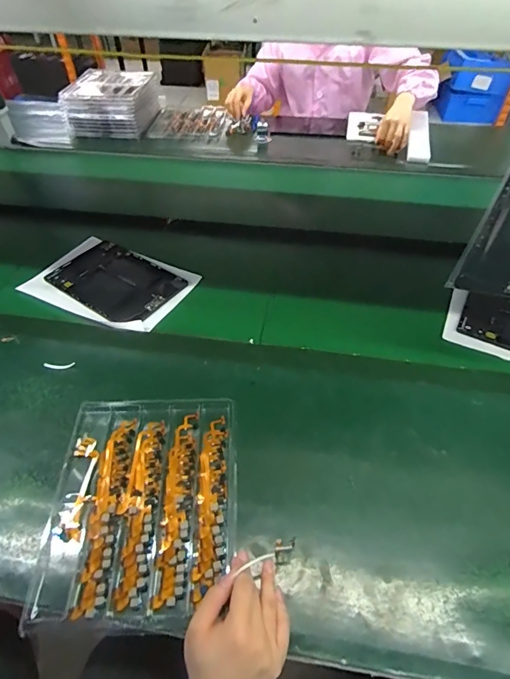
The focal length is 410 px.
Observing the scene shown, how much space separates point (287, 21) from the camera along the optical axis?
0.35m

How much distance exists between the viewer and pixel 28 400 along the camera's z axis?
0.62m

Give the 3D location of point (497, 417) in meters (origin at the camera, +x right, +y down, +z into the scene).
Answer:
(0.350, 0.113, 0.589)

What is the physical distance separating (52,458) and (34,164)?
3.259ft

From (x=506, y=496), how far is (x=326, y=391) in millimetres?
266

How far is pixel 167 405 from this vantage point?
591 mm

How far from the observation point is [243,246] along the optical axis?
85.6 centimetres

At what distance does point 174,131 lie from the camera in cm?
128.0

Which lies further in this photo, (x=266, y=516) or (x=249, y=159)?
(x=249, y=159)

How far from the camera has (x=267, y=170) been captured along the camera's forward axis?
113.1 cm

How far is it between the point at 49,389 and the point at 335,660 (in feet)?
1.69

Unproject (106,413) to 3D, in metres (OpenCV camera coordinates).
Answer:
(-0.212, 0.105, 0.582)

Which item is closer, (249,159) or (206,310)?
(206,310)

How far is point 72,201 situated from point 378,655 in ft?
4.13

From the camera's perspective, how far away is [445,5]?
12.72 inches

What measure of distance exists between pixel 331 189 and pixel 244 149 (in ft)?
1.03

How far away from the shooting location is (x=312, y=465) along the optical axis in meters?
0.54

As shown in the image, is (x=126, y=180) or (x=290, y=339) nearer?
(x=290, y=339)

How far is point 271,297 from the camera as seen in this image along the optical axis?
2.431ft

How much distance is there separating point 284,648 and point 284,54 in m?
1.56

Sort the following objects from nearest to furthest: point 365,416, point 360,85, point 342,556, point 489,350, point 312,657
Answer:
point 312,657
point 342,556
point 365,416
point 489,350
point 360,85

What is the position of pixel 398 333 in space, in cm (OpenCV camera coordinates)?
(24.1, -1.0, 68.8)

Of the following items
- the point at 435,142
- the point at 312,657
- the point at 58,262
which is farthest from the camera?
the point at 435,142
